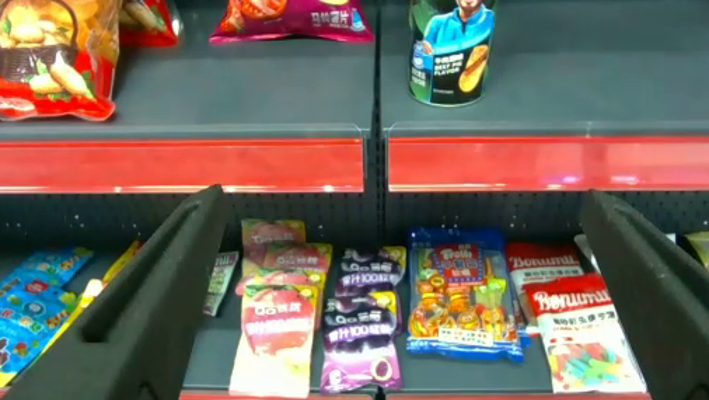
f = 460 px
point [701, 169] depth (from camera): 0.328 m
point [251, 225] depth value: 0.790 m
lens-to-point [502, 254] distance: 0.736 m
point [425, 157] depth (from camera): 0.336 m
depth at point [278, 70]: 0.433 m
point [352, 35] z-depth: 0.479 m
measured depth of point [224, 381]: 0.625 m
